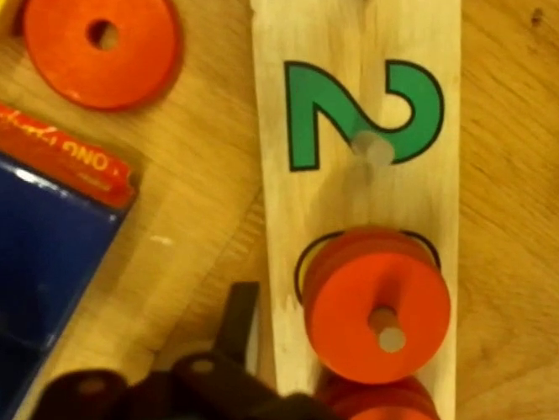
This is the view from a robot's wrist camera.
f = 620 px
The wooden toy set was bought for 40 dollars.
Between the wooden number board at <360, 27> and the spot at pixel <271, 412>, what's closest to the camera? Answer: The spot at pixel <271, 412>
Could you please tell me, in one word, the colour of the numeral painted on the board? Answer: Green
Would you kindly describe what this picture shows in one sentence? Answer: A pale wooden board with a green number 2 and pegs lies on a wooden surface, with red-orange discs stacked on one peg, another loose disc at the upper left and a blue and red object at the left.
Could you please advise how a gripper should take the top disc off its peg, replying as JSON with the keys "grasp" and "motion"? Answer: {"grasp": "hold the disc by opposite sides of its rim", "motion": "lift it straight along the peg until it is clear"}
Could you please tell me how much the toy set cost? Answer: 40 dollars
